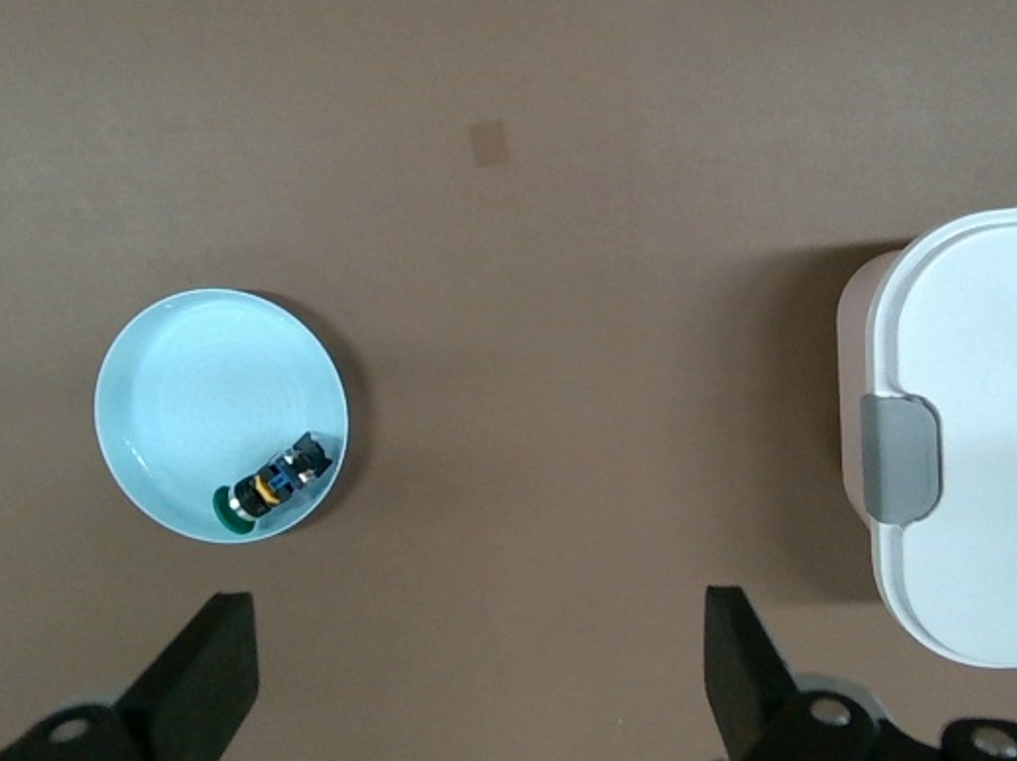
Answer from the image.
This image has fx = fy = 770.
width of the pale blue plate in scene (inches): 7.3
